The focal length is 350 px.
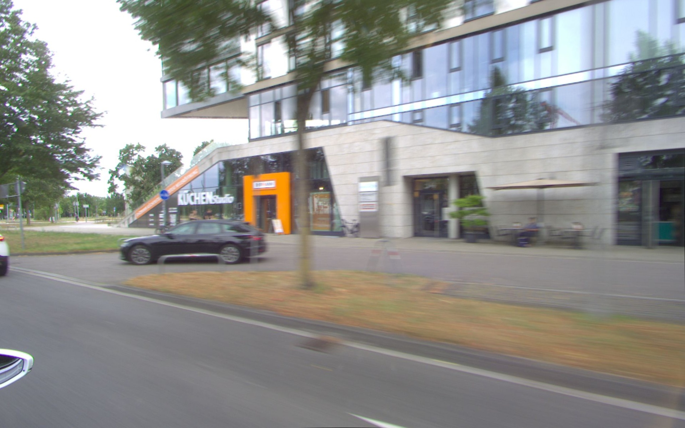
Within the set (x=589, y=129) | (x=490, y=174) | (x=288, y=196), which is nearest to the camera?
(x=589, y=129)

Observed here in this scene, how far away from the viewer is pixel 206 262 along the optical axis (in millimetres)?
12096

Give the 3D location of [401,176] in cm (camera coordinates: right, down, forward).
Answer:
(326, -237, 1954)

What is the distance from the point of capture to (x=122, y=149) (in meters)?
71.1

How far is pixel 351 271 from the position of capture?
9.65 metres

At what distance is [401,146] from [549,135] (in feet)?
23.4

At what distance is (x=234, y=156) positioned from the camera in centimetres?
2676

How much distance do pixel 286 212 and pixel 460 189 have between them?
11.2 m

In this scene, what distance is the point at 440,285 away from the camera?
8070 mm

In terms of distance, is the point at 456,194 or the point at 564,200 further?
the point at 456,194

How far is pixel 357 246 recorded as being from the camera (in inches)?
658

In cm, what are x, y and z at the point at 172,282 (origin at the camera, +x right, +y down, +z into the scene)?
(-373, 131, 769)

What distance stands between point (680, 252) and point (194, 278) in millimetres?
16196

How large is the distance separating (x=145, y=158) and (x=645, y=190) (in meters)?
81.9

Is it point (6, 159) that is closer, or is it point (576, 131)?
point (576, 131)

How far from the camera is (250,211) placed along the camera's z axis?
25432 mm

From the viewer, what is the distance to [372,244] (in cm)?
1742

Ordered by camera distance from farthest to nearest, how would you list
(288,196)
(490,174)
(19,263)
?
(288,196) → (490,174) → (19,263)

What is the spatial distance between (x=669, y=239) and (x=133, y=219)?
42355mm

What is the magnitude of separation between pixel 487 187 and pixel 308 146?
10.8m

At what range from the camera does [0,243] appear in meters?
9.28

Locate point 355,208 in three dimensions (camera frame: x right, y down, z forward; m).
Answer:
(0.77, -0.71, 21.16)
